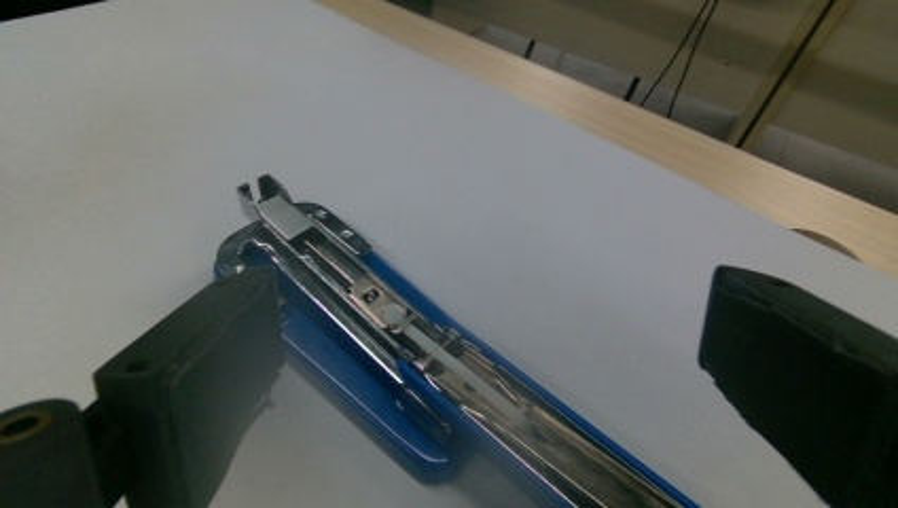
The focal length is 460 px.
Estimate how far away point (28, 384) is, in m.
0.162
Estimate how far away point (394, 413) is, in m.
0.154
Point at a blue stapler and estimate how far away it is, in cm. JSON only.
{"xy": [435, 394], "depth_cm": 14.1}
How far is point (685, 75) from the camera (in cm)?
120.8
